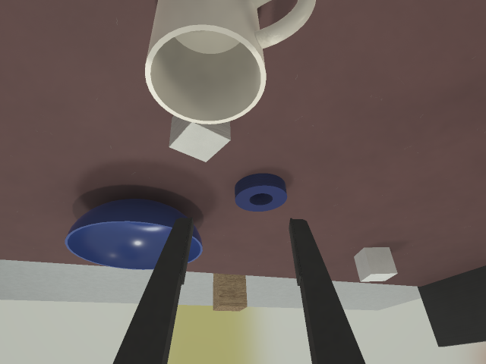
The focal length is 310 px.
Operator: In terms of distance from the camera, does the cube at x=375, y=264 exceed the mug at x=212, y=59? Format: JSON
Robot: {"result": true}
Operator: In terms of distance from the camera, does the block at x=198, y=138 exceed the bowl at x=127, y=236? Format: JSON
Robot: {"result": false}
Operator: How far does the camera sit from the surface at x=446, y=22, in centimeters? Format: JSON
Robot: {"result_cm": 23.9}
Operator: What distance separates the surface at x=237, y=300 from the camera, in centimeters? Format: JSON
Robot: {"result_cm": 275.4}
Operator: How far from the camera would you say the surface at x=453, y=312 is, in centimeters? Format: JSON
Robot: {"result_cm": 86.6}
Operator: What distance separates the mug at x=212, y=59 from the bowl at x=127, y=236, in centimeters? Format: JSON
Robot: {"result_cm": 36.7}
